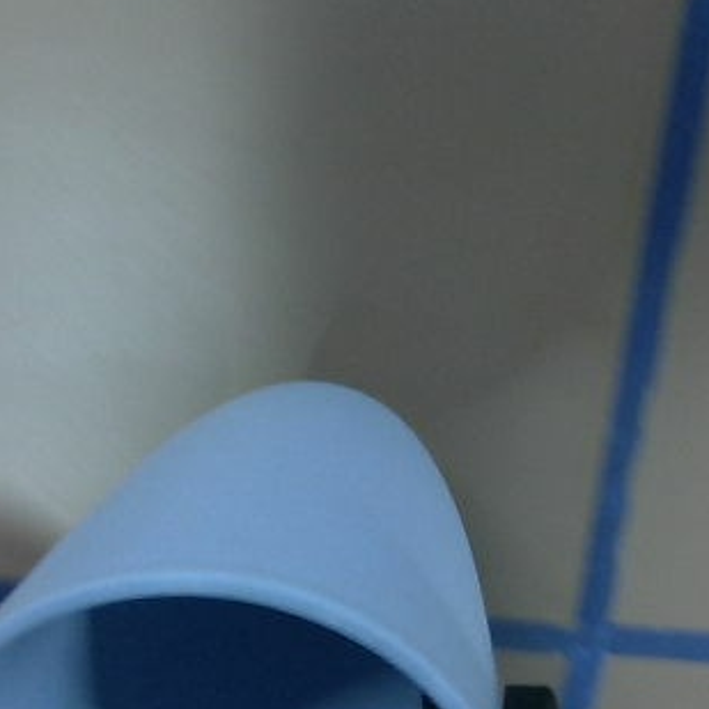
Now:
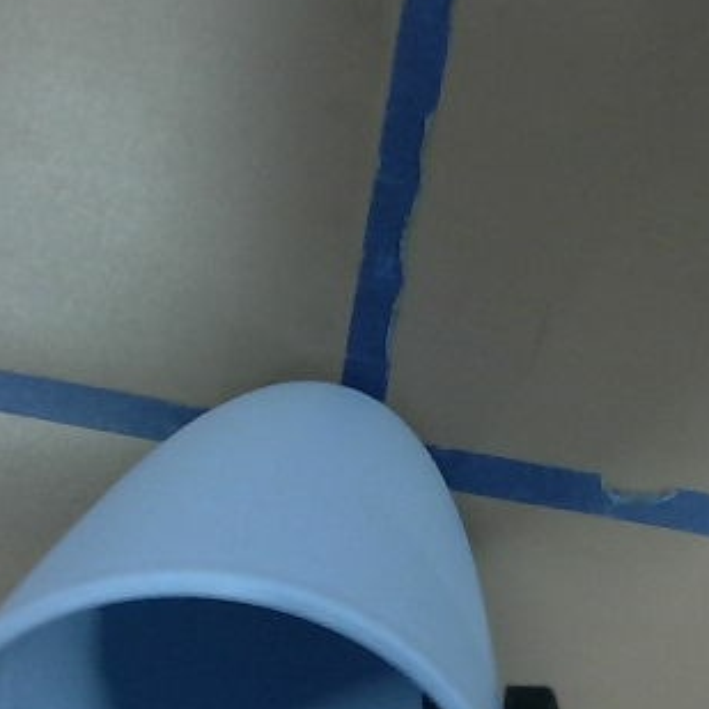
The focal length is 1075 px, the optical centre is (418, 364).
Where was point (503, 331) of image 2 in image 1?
[708, 537]
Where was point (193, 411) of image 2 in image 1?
hidden
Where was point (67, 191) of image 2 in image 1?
hidden
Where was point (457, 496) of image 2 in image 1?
[674, 665]
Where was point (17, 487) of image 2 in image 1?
hidden
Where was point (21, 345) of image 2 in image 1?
hidden
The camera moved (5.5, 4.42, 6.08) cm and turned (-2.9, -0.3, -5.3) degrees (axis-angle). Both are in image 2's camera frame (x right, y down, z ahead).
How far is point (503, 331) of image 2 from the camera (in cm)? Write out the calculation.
Match in image 1: (708, 537)
Lens distortion: small
Without the rotation = (708, 537) rotated by (2.9, 0.3, 5.3) degrees = (697, 508)
Shift in x = 697 - 503 = 194 px
Pixels from centre = 697 - 418 = 279 px
Depth = (focal length * move right - pixels from centre * move ahead) / shift = (1075 * 5.5 - 279 * 6.08) / 194 = (5912.5 - 1696.32) / 194 = 4216.18 / 194 = 21.7 cm
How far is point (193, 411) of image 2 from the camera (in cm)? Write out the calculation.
Match in image 1: hidden, so can't triangulate
Estimated depth: about 22.9 cm
